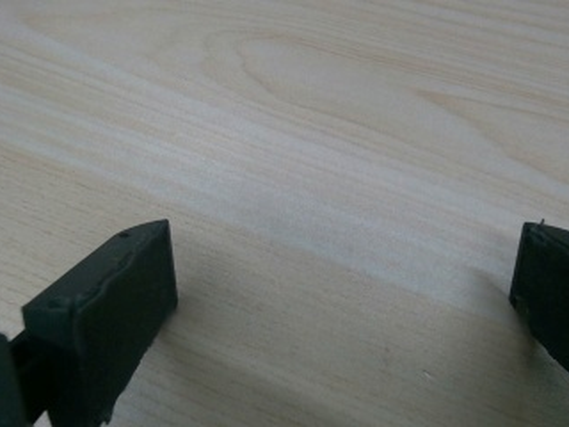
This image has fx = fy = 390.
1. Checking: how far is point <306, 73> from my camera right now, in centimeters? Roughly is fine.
14
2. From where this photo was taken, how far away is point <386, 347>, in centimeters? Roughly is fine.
9
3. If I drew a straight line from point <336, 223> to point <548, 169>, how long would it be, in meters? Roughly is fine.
0.07
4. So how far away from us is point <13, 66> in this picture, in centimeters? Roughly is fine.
15
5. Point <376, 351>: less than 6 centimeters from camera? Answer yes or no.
no
